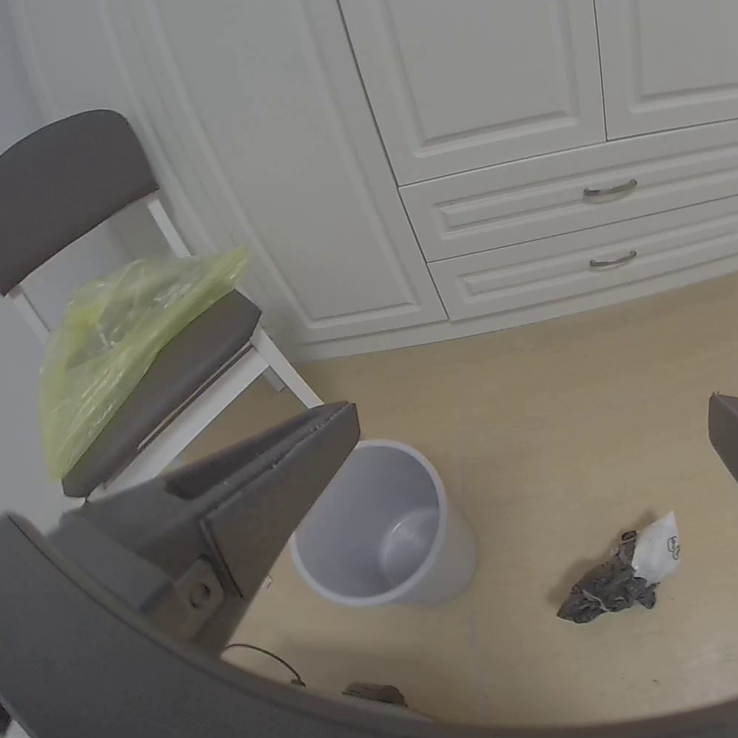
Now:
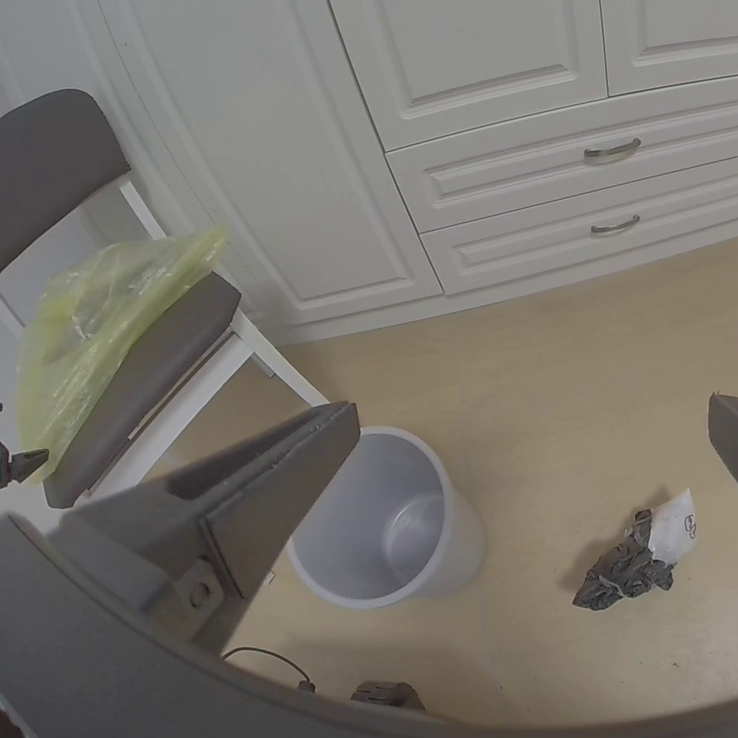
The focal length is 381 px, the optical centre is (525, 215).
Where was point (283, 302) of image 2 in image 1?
[295, 321]
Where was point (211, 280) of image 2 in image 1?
[233, 297]
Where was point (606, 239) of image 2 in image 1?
[604, 273]
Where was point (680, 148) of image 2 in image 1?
[675, 188]
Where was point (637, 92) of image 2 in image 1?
[634, 136]
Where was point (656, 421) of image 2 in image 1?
[645, 448]
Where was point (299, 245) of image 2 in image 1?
[314, 268]
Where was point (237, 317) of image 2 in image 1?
[256, 333]
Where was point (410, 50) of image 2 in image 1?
[424, 95]
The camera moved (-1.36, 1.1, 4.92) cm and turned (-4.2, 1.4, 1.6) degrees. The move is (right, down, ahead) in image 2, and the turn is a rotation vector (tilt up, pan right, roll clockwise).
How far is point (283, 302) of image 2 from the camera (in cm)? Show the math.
Match in image 1: (295, 321)
Lens distortion: too large to triangulate
Estimated depth ≈ 78.4 cm
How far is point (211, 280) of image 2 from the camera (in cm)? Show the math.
Match in image 1: (233, 297)
Lens distortion: too large to triangulate
Estimated depth ≈ 43.2 cm
